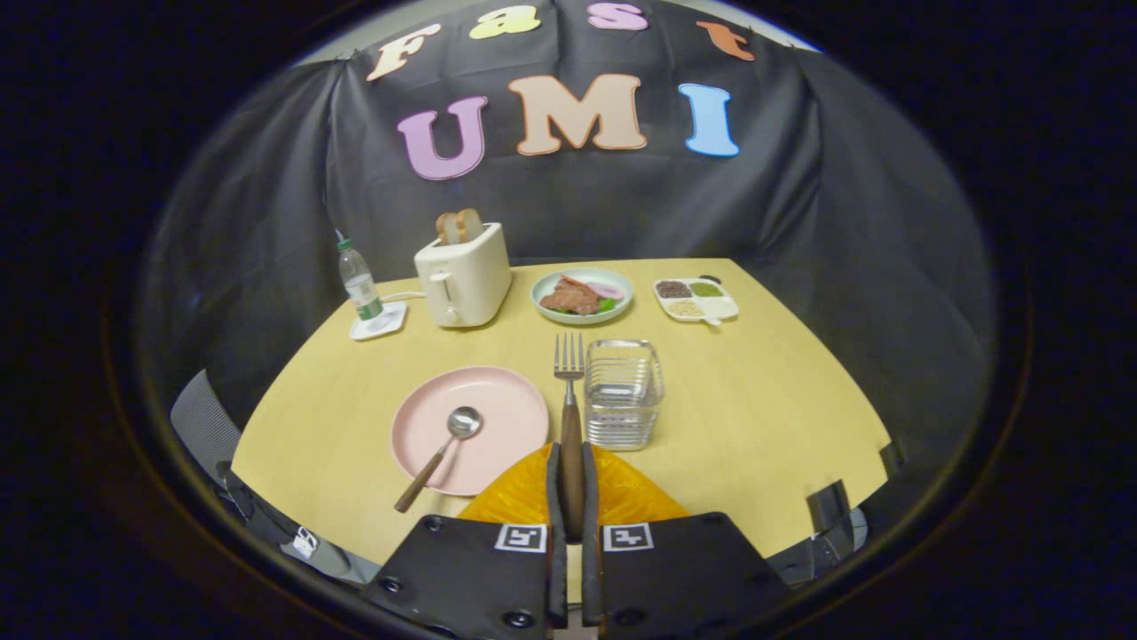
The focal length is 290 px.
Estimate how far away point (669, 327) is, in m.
0.500
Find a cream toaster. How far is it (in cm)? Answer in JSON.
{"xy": [464, 269], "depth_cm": 44.7}
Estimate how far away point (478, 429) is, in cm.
33.2
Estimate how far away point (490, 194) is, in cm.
69.8
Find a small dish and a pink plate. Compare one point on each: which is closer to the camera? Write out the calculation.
Small dish: at (586, 274), depth ≈ 65.2 cm
Pink plate: at (491, 389), depth ≈ 38.5 cm
Depths: 38.5 < 65.2
Closer: pink plate
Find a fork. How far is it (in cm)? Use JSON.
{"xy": [570, 494], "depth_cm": 9.9}
